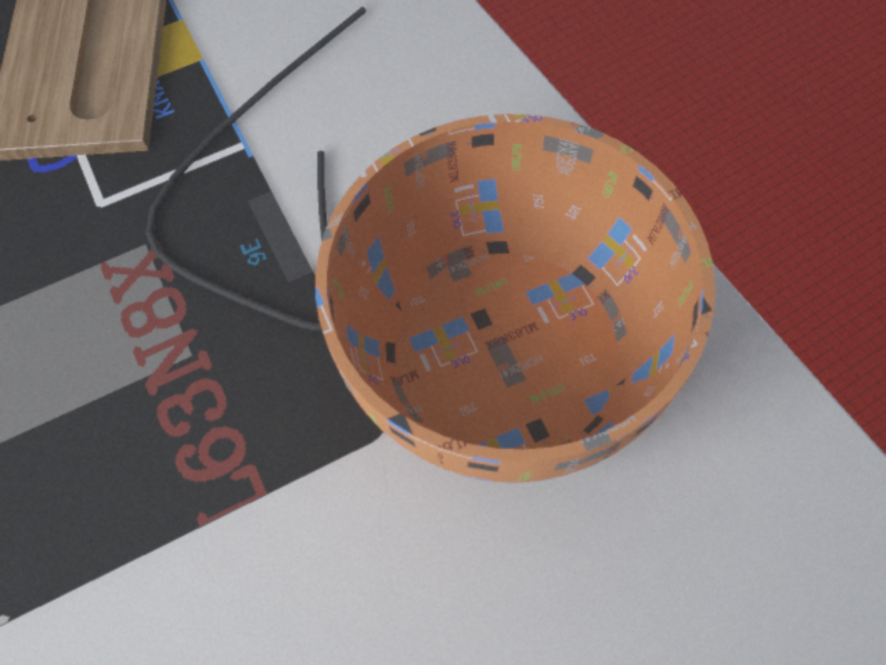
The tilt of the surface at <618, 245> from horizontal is 70°.
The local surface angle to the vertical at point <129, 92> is 90°.
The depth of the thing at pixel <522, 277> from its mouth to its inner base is 7 centimetres.
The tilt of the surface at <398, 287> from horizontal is 57°.
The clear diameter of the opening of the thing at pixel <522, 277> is 13 centimetres.
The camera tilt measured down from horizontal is 64°.
